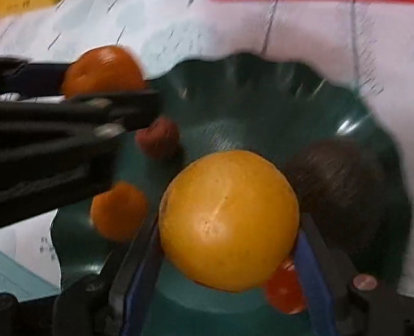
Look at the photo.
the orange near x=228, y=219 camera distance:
0.098 metres
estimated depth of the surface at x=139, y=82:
0.151 metres
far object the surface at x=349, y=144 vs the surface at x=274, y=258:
The surface at x=349, y=144
